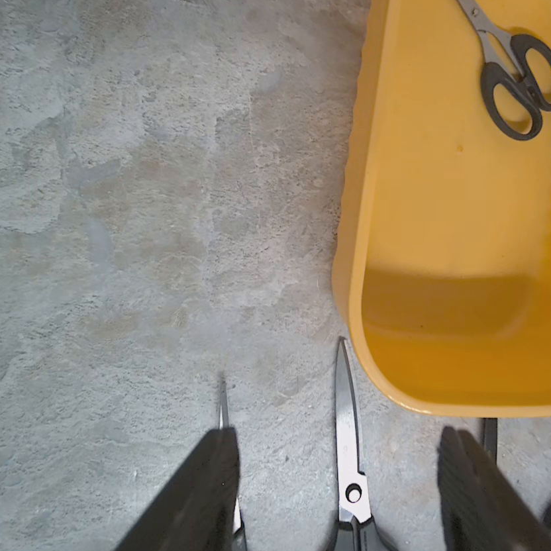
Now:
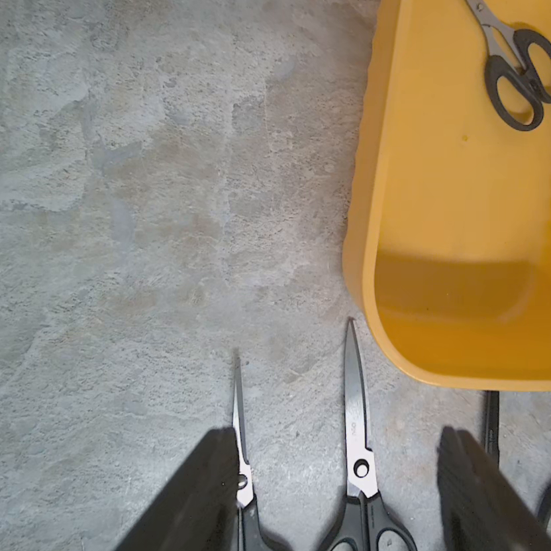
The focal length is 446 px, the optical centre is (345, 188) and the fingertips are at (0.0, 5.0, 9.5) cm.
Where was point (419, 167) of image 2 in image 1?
[411, 180]
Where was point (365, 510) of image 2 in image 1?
[357, 537]
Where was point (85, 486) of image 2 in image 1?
[64, 517]
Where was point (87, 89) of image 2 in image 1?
[62, 105]
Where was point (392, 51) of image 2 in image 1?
[379, 60]
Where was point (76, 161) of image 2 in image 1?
[51, 180]
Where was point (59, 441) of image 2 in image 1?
[36, 471]
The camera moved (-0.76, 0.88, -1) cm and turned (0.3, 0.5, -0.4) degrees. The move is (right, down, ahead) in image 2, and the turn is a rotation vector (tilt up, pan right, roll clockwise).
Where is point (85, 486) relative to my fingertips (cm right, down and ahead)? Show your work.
Same point in image 1: (64, 517)
Lens distortion: small
Without the rotation = (64, 517) rotated by (-0.3, -0.5, 0.4) degrees = (55, 520)
Disparity in y = 520 − 486 = 34 px
Pixels from centre = 520 − 188 = 332 px
Depth = (focal length × move down − pixels from centre × move ahead) / disparity = (446 × 0.88 − 332 × (-1)) / 34 = (392.48 − (-332)) / 34 = 724.48 / 34 = 21.3 cm
Right of the camera ≈ -12.4 cm
Down from the camera ≈ 13.3 cm
From the fingertips = (right, down, depth) − fingertips = (-12.4, 13.3, 21.3) − (0.0, 5.0, 9.5) = (-12.4, 8.3, 11.8) cm
Would the fingertips close on that exact spot? no
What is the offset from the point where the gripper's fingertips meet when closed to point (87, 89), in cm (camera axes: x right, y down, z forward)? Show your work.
Same point in image 1: (62, 105)
Lens distortion: small
Without the rotation = (62, 105) rotated by (-0.3, -0.5, 0.4) degrees = (57, 105)
Disparity in x = 57 − 87 = -30 px
Pixels from centre = 57 − 345 = -288 px
Depth = (focal length × move right − pixels from centre × move ahead) / disparity = (446 × (-0.76) − (-288) × (-1)) / (-30) = (-338.96 − 288) / (-30) = -626.96 / (-30) = 20.9 cm
Right of the camera ≈ -12.1 cm
Down from the camera ≈ -4.4 cm
From the fingertips = (right, down, depth) − fingertips = (-12.1, -4.4, 20.9) − (0.0, 5.0, 9.5) = (-12.1, -9.4, 11.4) cm
Would the fingertips close on that exact spot? no
